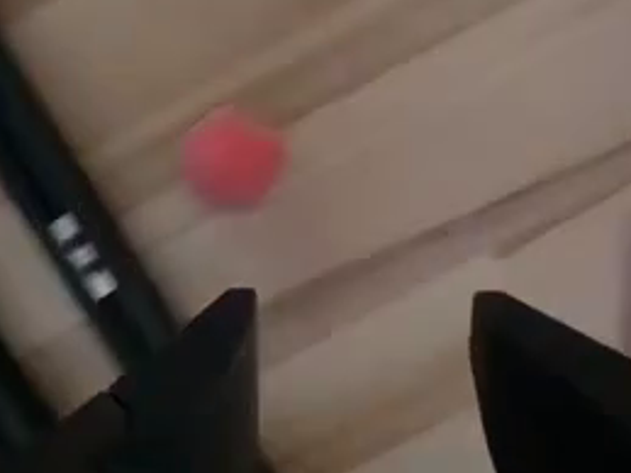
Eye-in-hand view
Say the depth of the spot at x=300, y=145. Measure in centimeters. Round it. Number only. 24
At what distance from the camera does the spot at x=37, y=291 appear, in centimeters? Round it. Number only. 25
How far from the camera would you say the spot at x=459, y=118 is, in centimeters? Round it. Number only. 24
How far apart are the spot at x=152, y=40 and the spot at x=74, y=354 in real space, point to point, in centimeters? Round it. Number only. 11
Estimate the distance from the camera to the spot at x=415, y=305. Measure in centimeters. Round it. Number only. 26
The spot at x=152, y=40: more than 18 centimetres from the lens or not? Yes.
How far from the camera would you say the spot at x=74, y=354 is, in centimeters? Round it. Number only. 26
